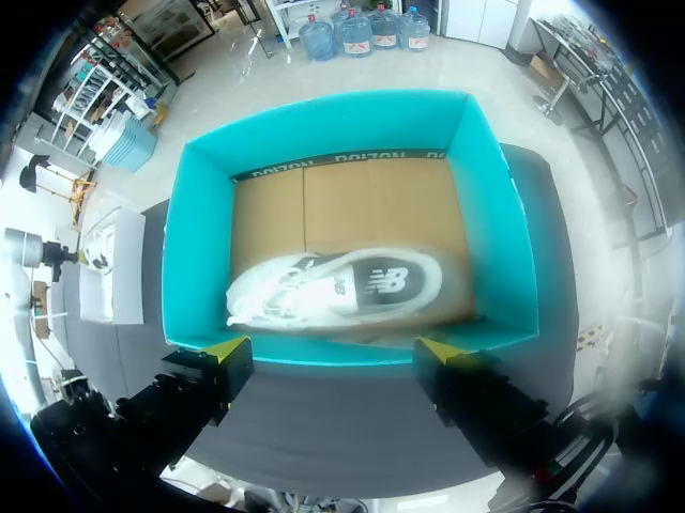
If the arm carries something sideways from the teal shoebox to the shoe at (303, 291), which direction does it move across the picture, left or right?
(A) left
(B) right
Answer: A
Sweeping your eyes across this photo in one direction, from which side, right or left, should you start so that the teal shoebox is seen before the shoe?
(A) left
(B) right
Answer: B
Sliding a ruler held flat across the picture from its top edge downward, which of the teal shoebox or the shoe does the ruler reach first?
(A) the shoe
(B) the teal shoebox
Answer: B
